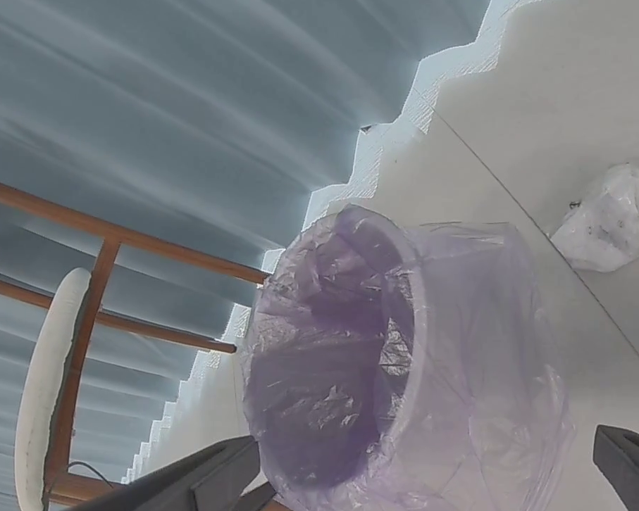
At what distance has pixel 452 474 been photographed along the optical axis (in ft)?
0.625

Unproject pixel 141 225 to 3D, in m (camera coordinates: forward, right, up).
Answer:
(0.797, -0.393, 0.065)

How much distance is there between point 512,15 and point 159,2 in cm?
62.1

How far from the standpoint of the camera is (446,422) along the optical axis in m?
0.192

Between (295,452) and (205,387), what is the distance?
2.980 ft

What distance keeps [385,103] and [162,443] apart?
4.598 ft

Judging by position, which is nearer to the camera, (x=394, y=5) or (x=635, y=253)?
(x=635, y=253)

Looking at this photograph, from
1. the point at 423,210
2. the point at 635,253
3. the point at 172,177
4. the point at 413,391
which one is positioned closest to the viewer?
the point at 413,391

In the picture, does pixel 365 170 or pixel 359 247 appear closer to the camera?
pixel 359 247

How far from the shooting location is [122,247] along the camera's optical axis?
768 mm

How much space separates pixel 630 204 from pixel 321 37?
0.522 metres

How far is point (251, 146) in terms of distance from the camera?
70.5 centimetres

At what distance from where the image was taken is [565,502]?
25.9cm

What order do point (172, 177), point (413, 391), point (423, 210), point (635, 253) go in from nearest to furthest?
point (413, 391) → point (635, 253) → point (423, 210) → point (172, 177)

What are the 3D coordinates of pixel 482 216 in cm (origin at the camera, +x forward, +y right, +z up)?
(46.8, 22.3, 5.6)

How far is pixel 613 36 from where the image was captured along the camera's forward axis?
0.355 m

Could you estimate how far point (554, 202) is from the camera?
38.0cm

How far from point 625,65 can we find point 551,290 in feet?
1.081

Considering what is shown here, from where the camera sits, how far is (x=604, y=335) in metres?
0.286

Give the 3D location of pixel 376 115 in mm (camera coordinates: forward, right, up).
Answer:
(682, 101, 273)

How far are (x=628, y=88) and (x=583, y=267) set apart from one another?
0.844 ft

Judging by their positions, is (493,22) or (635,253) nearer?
(635,253)

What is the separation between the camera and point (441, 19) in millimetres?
557
